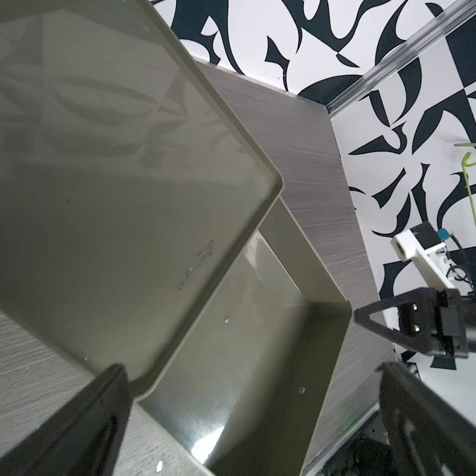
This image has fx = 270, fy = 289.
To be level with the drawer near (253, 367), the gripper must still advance 11.4 centimeters.
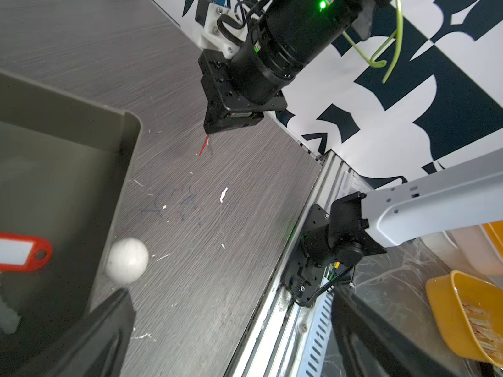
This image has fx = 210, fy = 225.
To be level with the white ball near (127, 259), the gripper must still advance 4.0 centimeters.
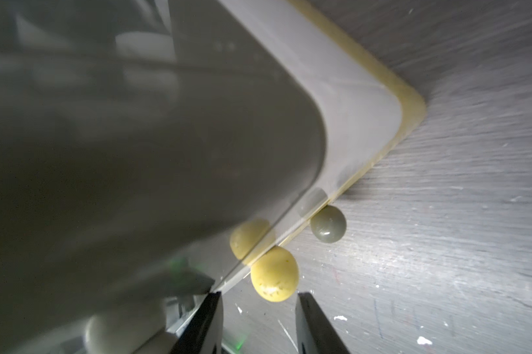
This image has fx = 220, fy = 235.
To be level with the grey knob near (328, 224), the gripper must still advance 7.5 centimeters.
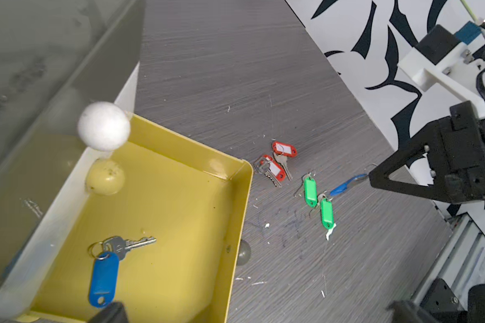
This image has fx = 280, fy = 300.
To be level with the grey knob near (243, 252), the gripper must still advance 18.6 centimeters.
